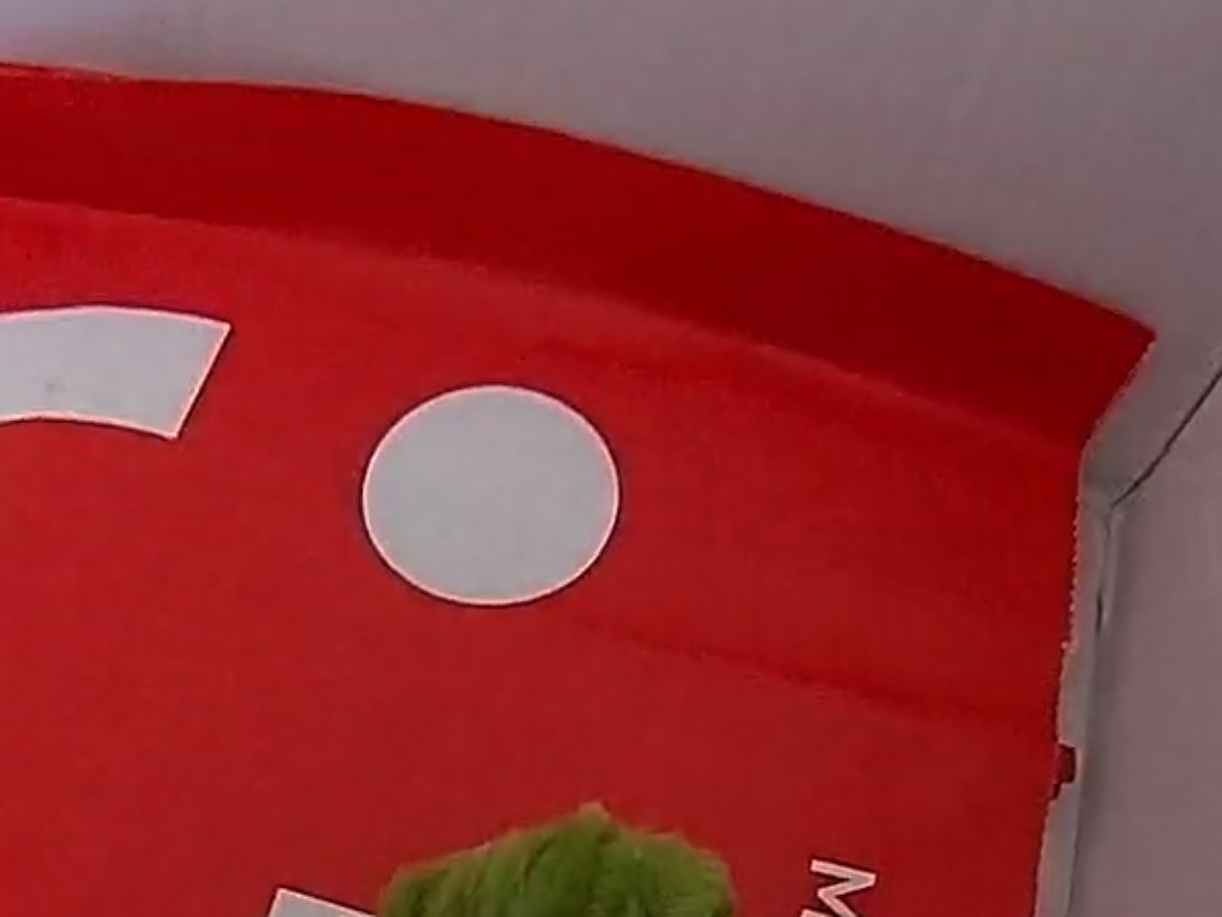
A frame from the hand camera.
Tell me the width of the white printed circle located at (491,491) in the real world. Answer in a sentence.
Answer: The width across the white printed circle located at (491,491) works out to 3.2 centimeters.
